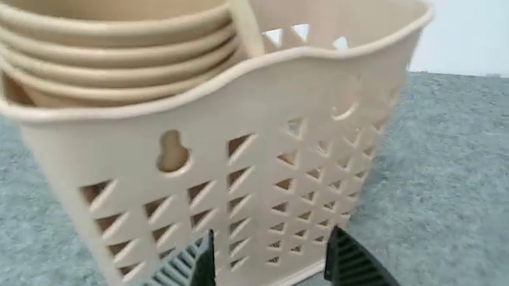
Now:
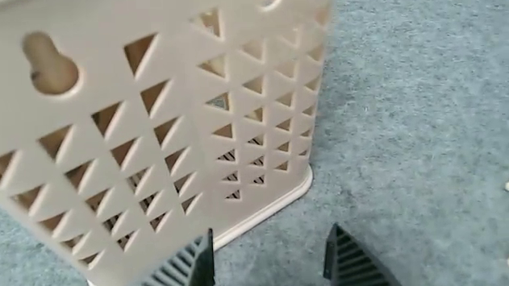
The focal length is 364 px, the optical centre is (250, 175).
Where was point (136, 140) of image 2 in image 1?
[212, 210]
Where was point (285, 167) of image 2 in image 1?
[321, 240]
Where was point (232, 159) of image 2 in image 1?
[281, 230]
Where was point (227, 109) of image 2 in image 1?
[289, 190]
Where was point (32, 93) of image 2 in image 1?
[153, 170]
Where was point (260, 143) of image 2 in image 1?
[307, 218]
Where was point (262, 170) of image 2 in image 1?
[302, 240]
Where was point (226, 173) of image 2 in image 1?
[273, 241]
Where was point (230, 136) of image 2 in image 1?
[284, 211]
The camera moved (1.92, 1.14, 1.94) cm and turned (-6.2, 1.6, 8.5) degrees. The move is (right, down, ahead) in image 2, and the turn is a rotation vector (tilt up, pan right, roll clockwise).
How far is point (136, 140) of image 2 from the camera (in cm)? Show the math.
Same point in image 1: (212, 210)
Lens distortion: small
Corrected for the turn = (212, 210) rotated by (6.2, -1.6, -8.5) degrees = (205, 177)
Disparity in x = 205 − 136 = 69 px
Pixels from centre = 205 − 250 = -45 px
Depth = (focal length × move right − pixels from centre × move ahead) / disparity = (364 × 1.92 − (-45) × 1.94) / 69 = (698.88 − (-87.3)) / 69 = 786.18 / 69 = 11.4 cm
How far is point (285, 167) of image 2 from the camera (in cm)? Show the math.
Same point in image 1: (321, 240)
Lens distortion: small
Corrected for the turn = (321, 240) rotated by (6.2, -1.6, -8.5) degrees = (316, 190)
Disparity in x = 316 − 285 = 31 px
Pixels from centre = 316 − 250 = 66 px
Depth = (focal length × move right − pixels from centre × move ahead) / disparity = (364 × 1.92 − 66 × 1.94) / 31 = (698.88 − 128.04) / 31 = 570.84 / 31 = 18.4 cm
